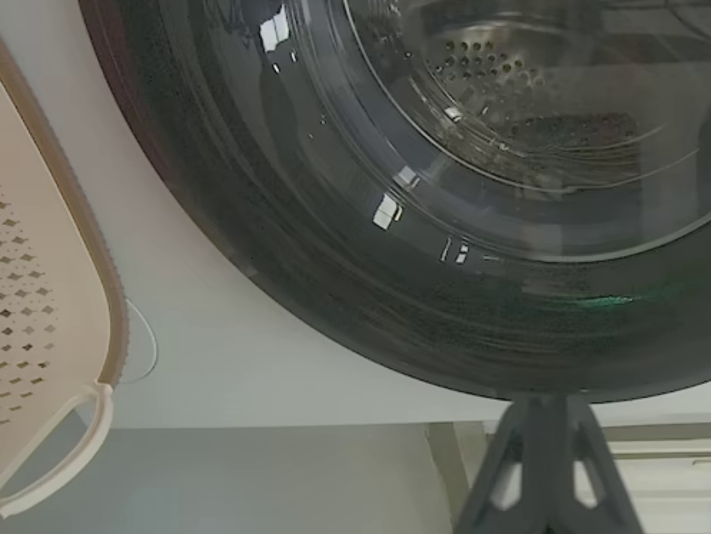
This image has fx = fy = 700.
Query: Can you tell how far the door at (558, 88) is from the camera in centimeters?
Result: The camera is 41.8 cm from the door at (558, 88).
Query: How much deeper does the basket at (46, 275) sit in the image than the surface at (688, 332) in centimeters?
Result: Around 13.5 cm deeper.
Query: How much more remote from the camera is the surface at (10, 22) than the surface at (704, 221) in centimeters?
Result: 7.1 cm behind.
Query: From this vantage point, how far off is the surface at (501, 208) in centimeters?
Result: 44.9 cm from the camera.
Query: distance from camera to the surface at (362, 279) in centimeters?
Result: 44.1 cm.
